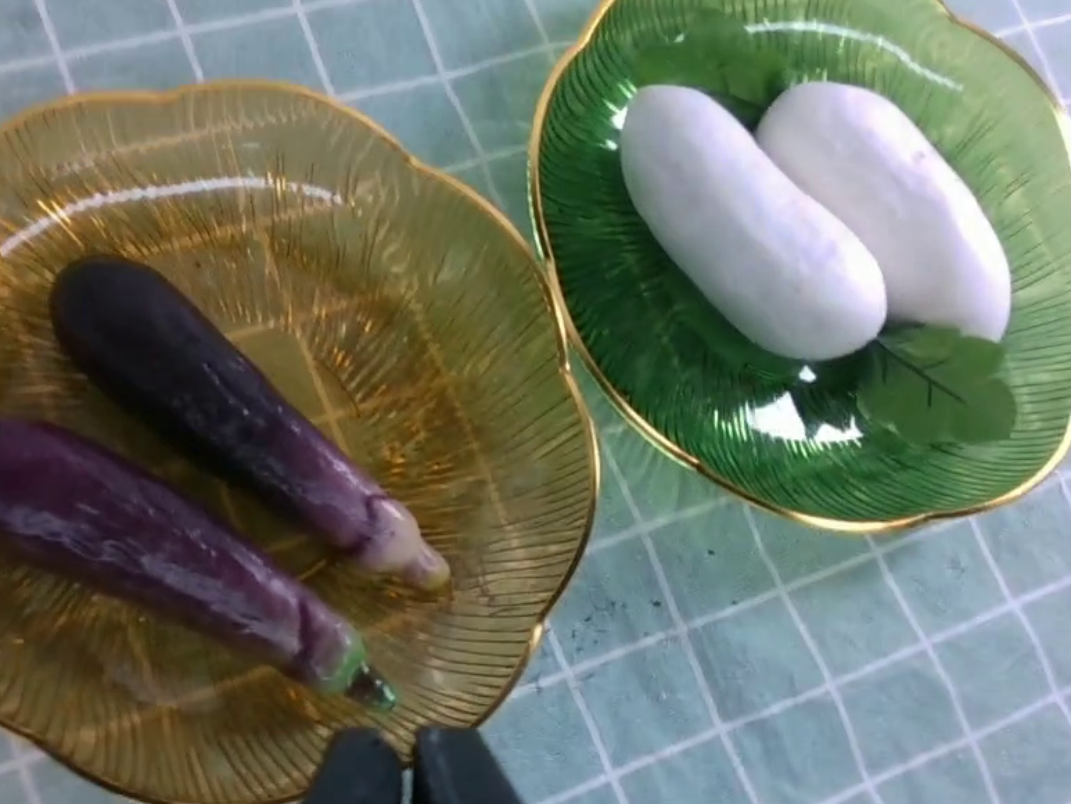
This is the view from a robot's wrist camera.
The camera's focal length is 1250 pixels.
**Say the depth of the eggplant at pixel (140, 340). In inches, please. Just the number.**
16.2

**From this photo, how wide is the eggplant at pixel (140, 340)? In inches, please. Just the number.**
1.3

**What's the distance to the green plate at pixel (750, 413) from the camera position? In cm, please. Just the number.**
49.3

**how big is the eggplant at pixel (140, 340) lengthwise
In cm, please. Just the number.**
14.8

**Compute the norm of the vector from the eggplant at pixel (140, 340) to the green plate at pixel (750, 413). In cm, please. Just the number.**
23.9

